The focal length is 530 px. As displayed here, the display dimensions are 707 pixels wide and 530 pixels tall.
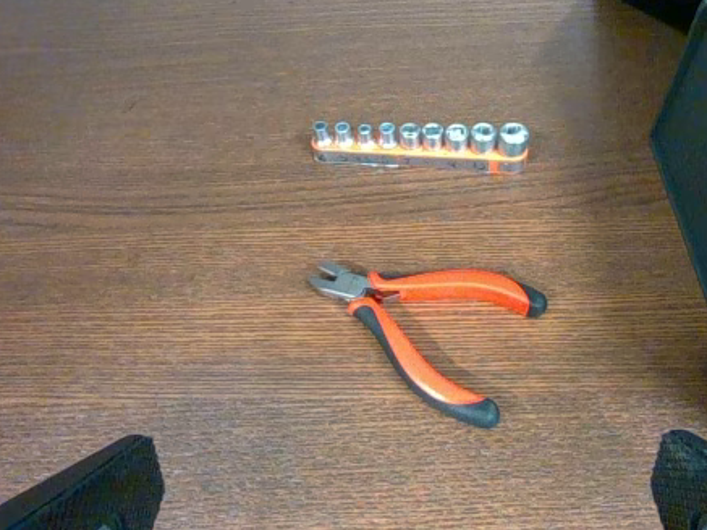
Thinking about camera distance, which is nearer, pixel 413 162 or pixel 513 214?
pixel 513 214

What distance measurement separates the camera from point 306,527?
0.203 meters

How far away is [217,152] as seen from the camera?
0.328m

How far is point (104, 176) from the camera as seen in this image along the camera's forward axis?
33.0cm

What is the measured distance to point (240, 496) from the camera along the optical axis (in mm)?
214

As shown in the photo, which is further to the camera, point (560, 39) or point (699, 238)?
point (560, 39)

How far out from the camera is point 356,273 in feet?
0.867

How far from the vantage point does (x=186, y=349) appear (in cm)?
25.5

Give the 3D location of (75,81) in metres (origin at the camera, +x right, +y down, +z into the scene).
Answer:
(-0.192, -0.128, 0.389)

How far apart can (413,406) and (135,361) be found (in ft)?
0.434

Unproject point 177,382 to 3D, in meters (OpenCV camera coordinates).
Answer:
(-0.079, 0.053, 0.246)

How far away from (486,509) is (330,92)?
10.32 inches

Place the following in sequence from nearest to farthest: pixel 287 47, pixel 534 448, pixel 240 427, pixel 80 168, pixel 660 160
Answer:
1. pixel 534 448
2. pixel 240 427
3. pixel 660 160
4. pixel 80 168
5. pixel 287 47

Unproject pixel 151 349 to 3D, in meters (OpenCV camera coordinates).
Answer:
(-0.095, 0.040, 0.258)

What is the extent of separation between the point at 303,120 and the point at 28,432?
0.714 feet

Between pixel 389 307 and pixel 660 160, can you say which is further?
pixel 660 160

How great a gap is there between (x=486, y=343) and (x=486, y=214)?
0.245 ft

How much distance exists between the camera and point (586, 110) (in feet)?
0.997

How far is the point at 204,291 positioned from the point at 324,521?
127mm

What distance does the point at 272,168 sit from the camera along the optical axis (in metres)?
0.314

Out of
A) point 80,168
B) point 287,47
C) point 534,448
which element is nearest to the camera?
point 534,448

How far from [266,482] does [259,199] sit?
0.500ft

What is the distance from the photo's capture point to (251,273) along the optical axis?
274 mm
